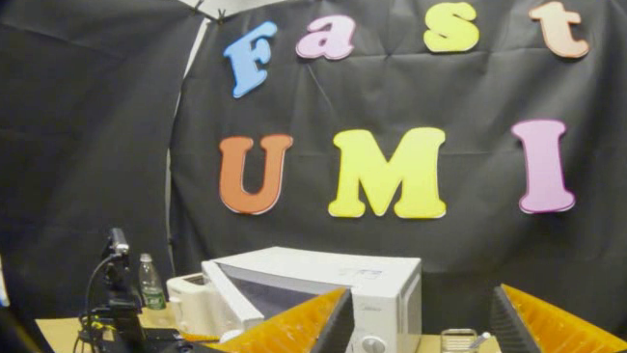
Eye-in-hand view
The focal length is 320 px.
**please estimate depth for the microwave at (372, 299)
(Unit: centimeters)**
~45.0 centimeters

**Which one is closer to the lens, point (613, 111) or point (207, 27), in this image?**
point (613, 111)

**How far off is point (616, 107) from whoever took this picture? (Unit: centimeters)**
~55.5 centimeters

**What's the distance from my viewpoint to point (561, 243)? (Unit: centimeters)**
~61.7 centimeters

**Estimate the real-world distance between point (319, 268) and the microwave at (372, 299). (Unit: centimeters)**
~20.0 centimeters

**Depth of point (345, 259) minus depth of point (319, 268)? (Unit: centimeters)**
~10.1 centimeters

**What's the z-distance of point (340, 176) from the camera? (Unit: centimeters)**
~95.9 centimeters

